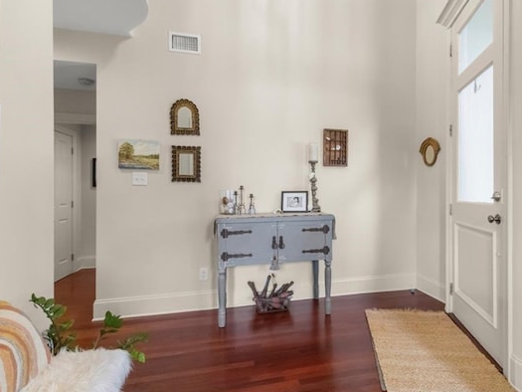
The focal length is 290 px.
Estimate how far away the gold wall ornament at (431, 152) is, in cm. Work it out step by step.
Edge pixels: (429, 137), (429, 167)
Actual size ≈ 31.6 cm
Apparent size = 167 - 137 = 30 px
Depth = focal length × actual size / apparent size = 290 × 31.6 / 30 = 305.5 cm
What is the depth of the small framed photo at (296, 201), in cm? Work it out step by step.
Edge pixels: (280, 201), (308, 201)
Actual size ≈ 28.2 cm
Apparent size = 308 - 280 = 28 px
Depth = focal length × actual size / apparent size = 290 × 28.2 / 28 = 292.1 cm
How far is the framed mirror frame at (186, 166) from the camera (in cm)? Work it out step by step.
Edge pixels: (186, 145), (186, 182)
Actual size ≈ 34.1 cm
Apparent size = 182 - 145 = 37 px
Depth = focal length × actual size / apparent size = 290 × 34.1 / 37 = 267.3 cm
